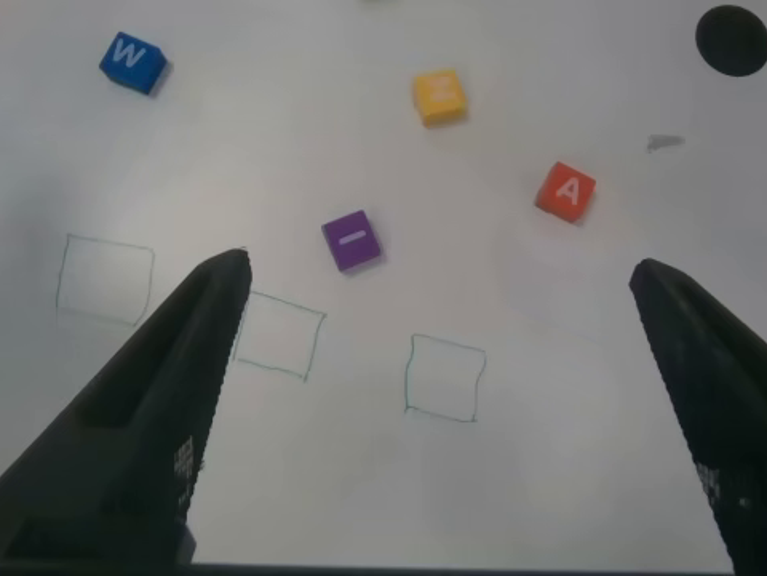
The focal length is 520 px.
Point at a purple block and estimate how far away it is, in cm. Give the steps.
Location: (349, 232)
Endpoints: (342, 218), (361, 263)
Size in pixels = √((361 − 342)² + (263 − 218)²) = 49 px
Physical size ≈ 3.1 cm
Depth = focal length × physical size ÷ size in pixels = 520 × 3.1 ÷ 49 = 32.9 cm
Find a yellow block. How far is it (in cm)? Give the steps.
Location: (441, 103)
Endpoints: (432, 72), (446, 121)
Size in pixels = √((446 − 432)² + (121 − 72)²) = 51 px
Physical size ≈ 3.5 cm
Depth = focal length × physical size ÷ size in pixels = 520 × 3.5 ÷ 51 = 35.7 cm
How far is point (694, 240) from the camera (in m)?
0.37
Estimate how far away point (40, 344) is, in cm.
32.5
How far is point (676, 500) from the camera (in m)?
0.34
